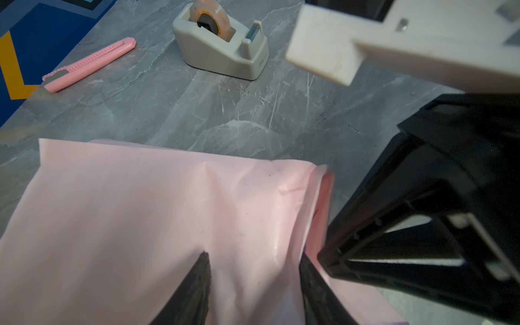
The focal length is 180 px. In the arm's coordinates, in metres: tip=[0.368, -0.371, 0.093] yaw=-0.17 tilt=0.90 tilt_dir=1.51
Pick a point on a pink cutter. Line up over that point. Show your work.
Pink cutter: pixel (71, 73)
Spot straight below the gripper: (251, 264)
Gap right in the picture: about -0.278 m
Gap up in the picture: about 0.231 m
Picture right, in the arm's axes = (cos(yaw), sin(yaw)) = (cos(-0.17), sin(-0.17)) = (0.986, -0.169)
Picture up, in the arm's axes = (-sin(yaw), cos(yaw)) = (0.169, 0.986)
Move = gap right * picture right + gap up * picture up = -0.278 * (0.986, -0.169) + 0.231 * (0.169, 0.986) = (-0.235, 0.275) m
New position = tip + move = (0.368, -0.371) + (-0.235, 0.275) = (0.133, -0.096) m
Distance to move = sqrt((-0.235)^2 + 0.275^2) = 0.362 m
Lined up already (within 0.02 m)? 0.362 >= 0.02, so no
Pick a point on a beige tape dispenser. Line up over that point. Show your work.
Beige tape dispenser: pixel (224, 48)
Spot straight below the gripper: (251, 264)
Gap right in the picture: about -0.037 m
Gap up in the picture: about 0.214 m
Picture right, in the arm's axes = (cos(yaw), sin(yaw)) = (cos(-0.17), sin(-0.17)) = (0.986, -0.169)
Picture up, in the arm's axes = (-sin(yaw), cos(yaw)) = (0.169, 0.986)
Move = gap right * picture right + gap up * picture up = -0.037 * (0.986, -0.169) + 0.214 * (0.169, 0.986) = (0.000, 0.217) m
New position = tip + move = (0.368, -0.371) + (0.000, 0.217) = (0.368, -0.154) m
Distance to move = sqrt(0.000^2 + 0.217^2) = 0.217 m
Lined up already (within 0.02 m)? 0.217 >= 0.02, so no
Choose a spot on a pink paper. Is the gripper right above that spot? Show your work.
Pink paper: pixel (122, 211)
Spot straight below the gripper: (251, 264)
Gap right in the picture: about -0.081 m
Gap up in the picture: about 0.028 m
Picture right, in the arm's axes = (cos(yaw), sin(yaw)) = (cos(-0.17), sin(-0.17)) = (0.986, -0.169)
Picture up, in the arm's axes = (-sin(yaw), cos(yaw)) = (0.169, 0.986)
Move = gap right * picture right + gap up * picture up = -0.081 * (0.986, -0.169) + 0.028 * (0.169, 0.986) = (-0.075, 0.041) m
New position = tip + move = (0.368, -0.371) + (-0.075, 0.041) = (0.293, -0.330) m
Distance to move = sqrt((-0.075)^2 + 0.041^2) = 0.085 m
Lined up (within 0.02 m)? 0.085 >= 0.02, so no
